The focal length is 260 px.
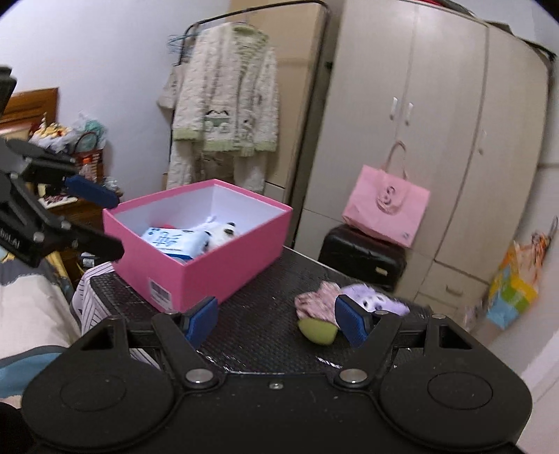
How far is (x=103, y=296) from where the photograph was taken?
1.090ft

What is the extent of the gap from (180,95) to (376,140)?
0.864m

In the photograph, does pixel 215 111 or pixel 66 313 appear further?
pixel 215 111

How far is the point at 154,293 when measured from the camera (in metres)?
0.331

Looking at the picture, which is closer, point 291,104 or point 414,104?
point 414,104

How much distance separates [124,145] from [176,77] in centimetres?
51.3

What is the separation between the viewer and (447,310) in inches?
42.39

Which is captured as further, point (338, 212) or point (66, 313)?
point (338, 212)

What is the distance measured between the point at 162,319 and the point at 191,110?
1066mm

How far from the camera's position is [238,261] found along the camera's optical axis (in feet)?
1.259

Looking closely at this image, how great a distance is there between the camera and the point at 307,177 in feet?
4.341

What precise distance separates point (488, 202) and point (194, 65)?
137.9 centimetres

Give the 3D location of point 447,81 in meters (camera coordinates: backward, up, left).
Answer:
(-0.757, 0.681, -0.722)

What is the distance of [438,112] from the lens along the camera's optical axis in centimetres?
83.3

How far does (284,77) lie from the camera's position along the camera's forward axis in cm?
121.1

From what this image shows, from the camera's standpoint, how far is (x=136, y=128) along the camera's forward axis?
1.331 m

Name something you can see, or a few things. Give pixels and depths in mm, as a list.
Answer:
- box [216,269]: 338 mm
- blue-and-white tissue pack [171,241]: 413 mm
- doll [368,298]: 403 mm

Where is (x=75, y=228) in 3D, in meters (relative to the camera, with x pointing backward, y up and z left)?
(-0.128, 0.009, 0.124)
